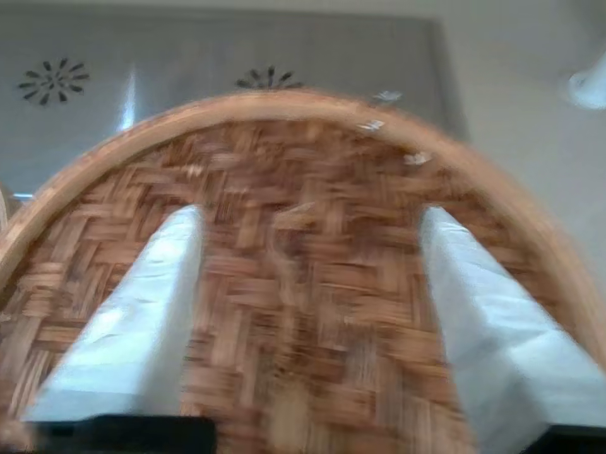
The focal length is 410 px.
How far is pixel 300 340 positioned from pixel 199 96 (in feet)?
1.32

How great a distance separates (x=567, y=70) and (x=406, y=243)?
482 mm

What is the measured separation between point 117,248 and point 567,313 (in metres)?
0.20

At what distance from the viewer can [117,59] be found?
20.23 inches

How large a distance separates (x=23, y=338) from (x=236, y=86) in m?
0.40

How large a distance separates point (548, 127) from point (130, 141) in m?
0.46

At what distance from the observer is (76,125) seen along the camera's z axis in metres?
0.45

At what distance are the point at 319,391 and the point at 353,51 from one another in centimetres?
48.3

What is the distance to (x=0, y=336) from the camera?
0.547ft

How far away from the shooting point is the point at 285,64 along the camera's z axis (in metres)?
0.52

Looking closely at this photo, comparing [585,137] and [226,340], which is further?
[585,137]

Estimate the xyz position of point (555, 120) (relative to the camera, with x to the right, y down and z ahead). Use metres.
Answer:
(0.289, -0.123, 0.485)

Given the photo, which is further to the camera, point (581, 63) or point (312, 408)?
point (581, 63)

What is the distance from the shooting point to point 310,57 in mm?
527

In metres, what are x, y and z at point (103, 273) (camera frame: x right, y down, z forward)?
(-0.091, 0.021, 0.181)

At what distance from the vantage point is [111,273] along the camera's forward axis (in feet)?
0.59

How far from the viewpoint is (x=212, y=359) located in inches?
6.28

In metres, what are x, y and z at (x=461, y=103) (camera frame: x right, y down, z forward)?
(0.186, -0.146, 0.496)

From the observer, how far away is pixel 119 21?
21.88 inches

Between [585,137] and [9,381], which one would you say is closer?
[9,381]

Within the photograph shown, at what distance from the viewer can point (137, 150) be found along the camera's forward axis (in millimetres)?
217
